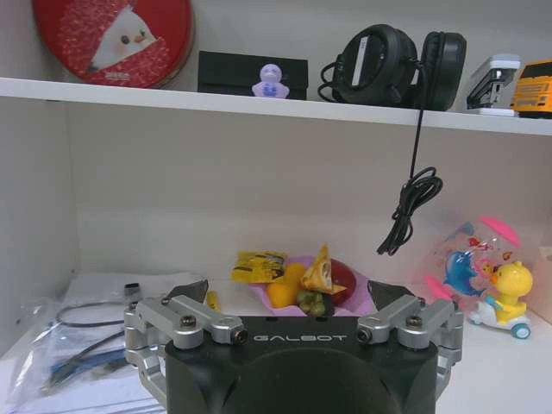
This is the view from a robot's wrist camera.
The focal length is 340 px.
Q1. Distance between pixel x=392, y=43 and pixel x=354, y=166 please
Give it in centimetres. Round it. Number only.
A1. 28

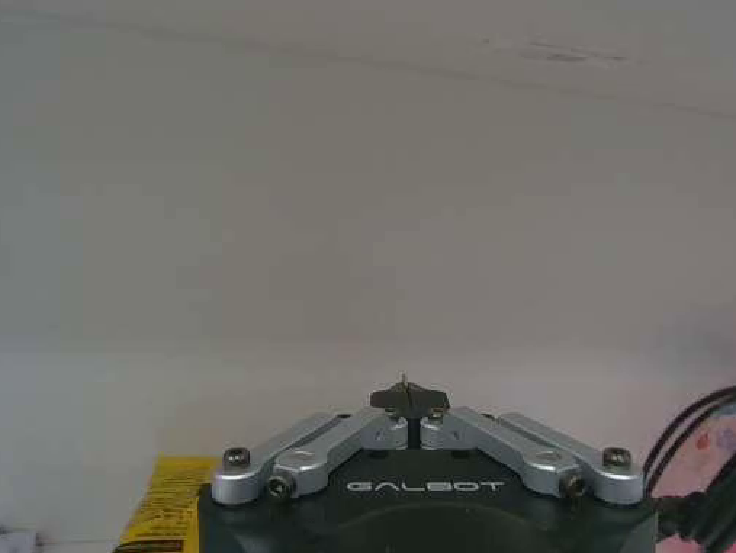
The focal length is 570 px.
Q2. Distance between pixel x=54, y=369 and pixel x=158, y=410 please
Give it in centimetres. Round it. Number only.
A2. 7

